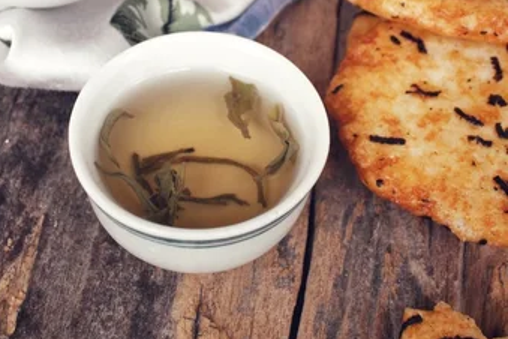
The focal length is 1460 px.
### Grasp planning: width of the cup rim?
7 cm.

### To grasp the white ceramic teacup, what opening width is needed?
7 cm.

### I'd like to know the distance between the cup rim seen at (195, 233) and the white ceramic teacup seen at (198, 62).
7 cm.

### Can you tell how far the cup rim is from the camera?
40 cm.

